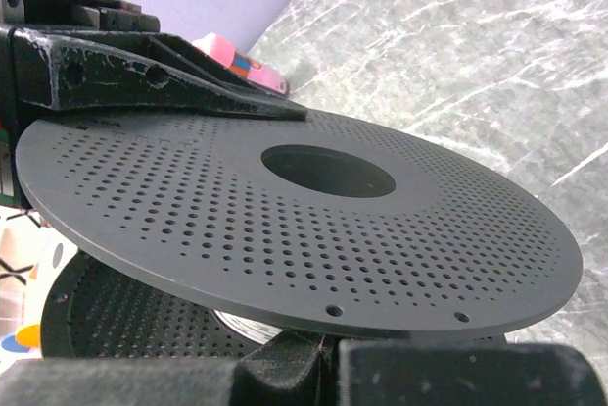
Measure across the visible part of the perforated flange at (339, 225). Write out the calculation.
Physical span ≈ 16.0 cm
Endpoints: (19, 177), (580, 261)
Apparent span = √((580 - 19)² + (261 - 177)²) = 567 px
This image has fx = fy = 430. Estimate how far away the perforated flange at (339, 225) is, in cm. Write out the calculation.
Distance from the camera = focal length · physical span / apparent span = 430 · 16.0 / 567 = 12.1 cm
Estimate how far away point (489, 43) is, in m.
0.414
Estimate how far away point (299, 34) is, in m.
0.625
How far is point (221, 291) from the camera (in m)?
0.085
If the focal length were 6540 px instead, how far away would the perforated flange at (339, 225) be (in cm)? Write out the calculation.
Distance from the camera = focal length · physical span / apparent span = 6540 · 16.0 / 567 = 184.6 cm
